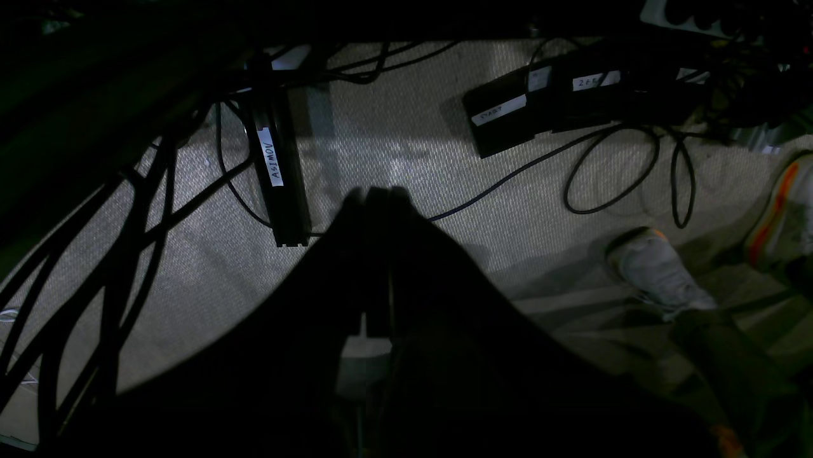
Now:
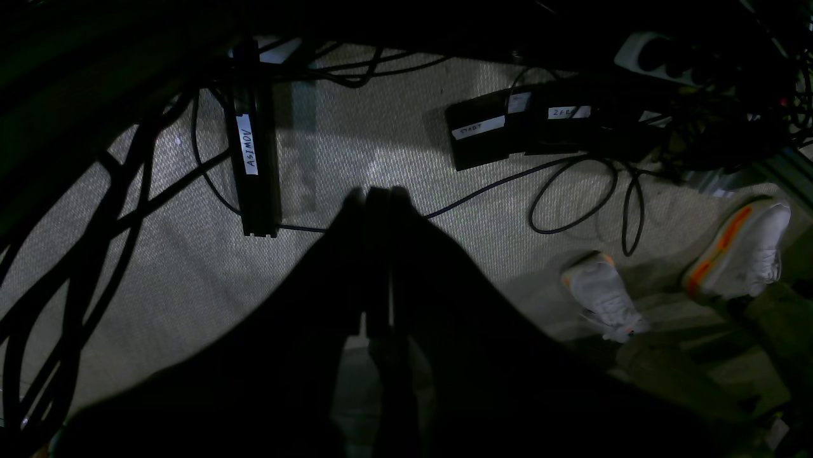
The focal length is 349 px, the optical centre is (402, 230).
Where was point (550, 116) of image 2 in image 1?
[575, 87]
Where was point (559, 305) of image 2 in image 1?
[608, 289]
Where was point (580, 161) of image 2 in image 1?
[615, 131]
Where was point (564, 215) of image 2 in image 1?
[603, 192]
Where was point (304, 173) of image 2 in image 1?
[329, 180]
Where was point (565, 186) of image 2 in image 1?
[601, 161]
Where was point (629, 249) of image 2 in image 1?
[682, 221]
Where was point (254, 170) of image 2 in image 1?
[279, 182]
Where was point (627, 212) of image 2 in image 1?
[676, 181]
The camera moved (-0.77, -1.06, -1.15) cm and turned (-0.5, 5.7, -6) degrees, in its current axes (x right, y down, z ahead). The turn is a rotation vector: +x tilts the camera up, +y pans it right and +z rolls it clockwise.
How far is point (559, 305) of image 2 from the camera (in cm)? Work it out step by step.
Same point in image 1: (608, 289)
Lens distortion: small
With the camera's turn undone = (608, 289) rotated by (0.5, -5.7, 6) degrees = (557, 301)
Shift in y = 301 − 305 = -4 px, too small to triangulate
Estimated depth ≈ 85.6 cm
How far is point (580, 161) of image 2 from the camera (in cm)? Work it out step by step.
Same point in image 1: (615, 131)
Lens distortion: small
With the camera's turn undone = (615, 131) rotated by (0.5, -5.7, 6) degrees = (579, 153)
Shift in y = 153 − 161 = -8 px, too small to triangulate
Estimated depth ≈ 62.4 cm
